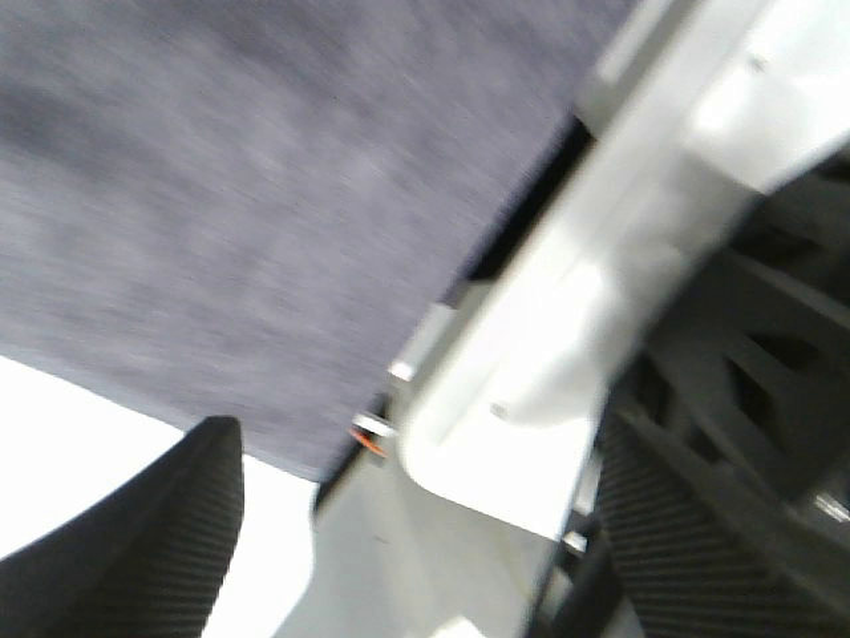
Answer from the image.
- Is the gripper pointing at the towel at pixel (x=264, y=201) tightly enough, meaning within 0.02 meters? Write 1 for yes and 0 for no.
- 0
